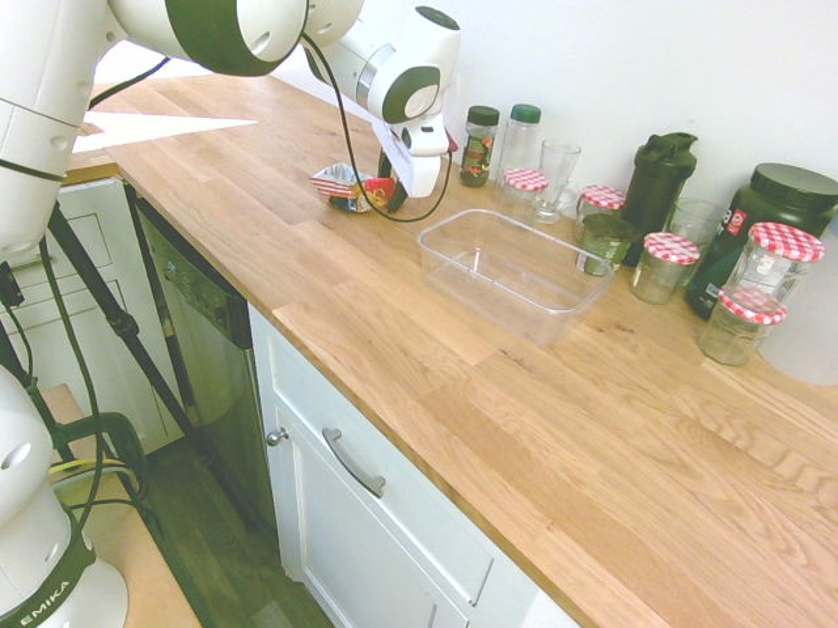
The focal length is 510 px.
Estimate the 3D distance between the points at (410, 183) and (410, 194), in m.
0.019
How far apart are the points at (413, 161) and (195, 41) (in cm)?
50.0
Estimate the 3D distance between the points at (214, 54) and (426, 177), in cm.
51.5
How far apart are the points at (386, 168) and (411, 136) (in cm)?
16.5
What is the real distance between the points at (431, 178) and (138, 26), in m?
0.531
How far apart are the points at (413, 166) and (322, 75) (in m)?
0.183
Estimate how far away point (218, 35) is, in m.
0.308
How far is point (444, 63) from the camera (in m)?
0.723
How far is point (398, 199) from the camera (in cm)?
91.3
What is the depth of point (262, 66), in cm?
33.8
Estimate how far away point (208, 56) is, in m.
0.327
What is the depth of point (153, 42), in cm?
34.4
